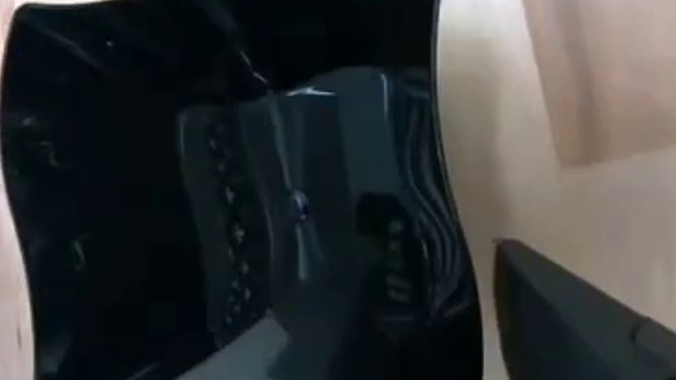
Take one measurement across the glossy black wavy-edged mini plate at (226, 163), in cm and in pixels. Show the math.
Actual size ≈ 8.6 cm
Edges: (24, 252), (453, 204)
Size in the image = √((453 − 24)² + (252 − 204)²) = 432 px
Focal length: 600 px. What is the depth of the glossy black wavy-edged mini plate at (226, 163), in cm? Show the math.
Distance from the camera = focal length × actual size ÷ size in the image = 600 × 8.6 ÷ 432 = 11.9 cm
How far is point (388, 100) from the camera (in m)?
0.113
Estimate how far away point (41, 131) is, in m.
0.117
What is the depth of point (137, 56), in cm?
11.8
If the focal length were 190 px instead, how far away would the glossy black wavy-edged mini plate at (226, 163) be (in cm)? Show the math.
Distance from the camera = focal length × actual size ÷ size in the image = 190 × 8.6 ÷ 432 = 3.8 cm
